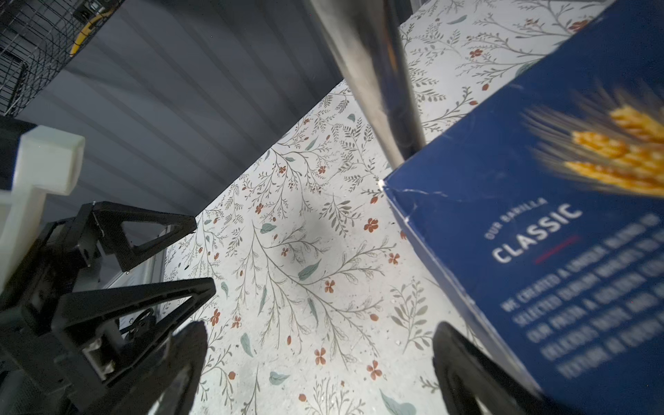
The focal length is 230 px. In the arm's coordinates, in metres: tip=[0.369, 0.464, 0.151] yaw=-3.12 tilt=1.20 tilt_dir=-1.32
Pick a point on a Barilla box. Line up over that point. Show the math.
Barilla box: at (526, 202)
Spot straight below the gripper: (401, 366)
Gap right in the picture ≈ 0.085 m
Gap up in the picture ≈ 0.031 m
Picture right, in the arm's axes = (cos(yaw), sin(yaw)) = (cos(-3.12), sin(-3.12)) = (-1.000, -0.022)
Picture up, in the arm's axes = (-sin(yaw), cos(yaw)) = (0.022, -1.000)
Move = gap right × picture right + gap up × picture up = 0.085 × (-1.000, -0.022) + 0.031 × (0.022, -1.000) = (-0.084, -0.033) m
Target = tip + move = (0.369, 0.464) + (-0.084, -0.033) = (0.285, 0.431) m
Distance to move = √((-0.084)² + (-0.033)²) = 0.090 m
Lined up before the move (within 0.02 m)? 0.090 ≥ 0.02, so no
